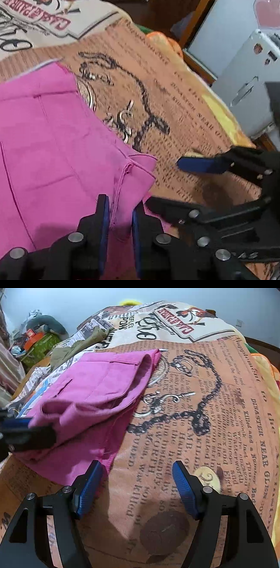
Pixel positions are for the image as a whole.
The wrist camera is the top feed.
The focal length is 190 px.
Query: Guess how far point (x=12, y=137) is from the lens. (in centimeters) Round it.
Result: 14
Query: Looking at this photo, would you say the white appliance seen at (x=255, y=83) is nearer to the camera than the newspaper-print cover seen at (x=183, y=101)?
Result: no
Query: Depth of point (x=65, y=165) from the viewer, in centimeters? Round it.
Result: 15
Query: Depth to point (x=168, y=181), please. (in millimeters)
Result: 198
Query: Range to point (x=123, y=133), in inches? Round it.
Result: 9
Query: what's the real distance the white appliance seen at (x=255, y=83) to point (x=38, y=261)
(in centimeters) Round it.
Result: 99
